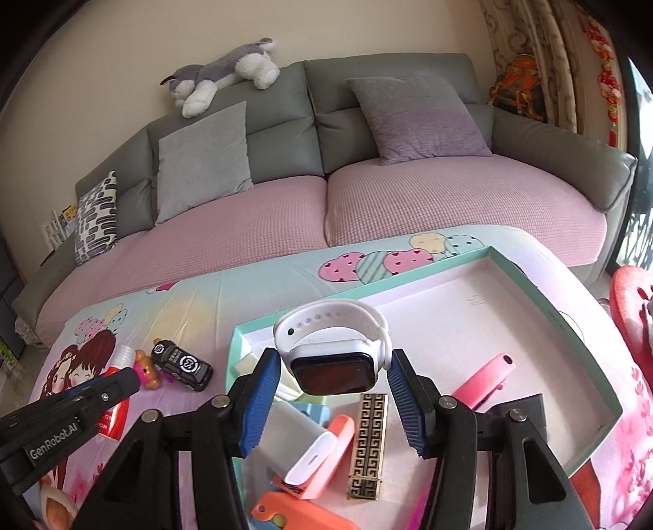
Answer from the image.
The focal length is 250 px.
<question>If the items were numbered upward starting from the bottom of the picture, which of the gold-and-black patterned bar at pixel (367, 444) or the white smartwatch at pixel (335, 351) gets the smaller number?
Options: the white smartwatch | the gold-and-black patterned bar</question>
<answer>the gold-and-black patterned bar</answer>
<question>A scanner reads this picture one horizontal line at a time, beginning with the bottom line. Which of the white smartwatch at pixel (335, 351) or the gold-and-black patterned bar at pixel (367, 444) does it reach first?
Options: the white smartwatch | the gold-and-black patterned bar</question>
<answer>the gold-and-black patterned bar</answer>
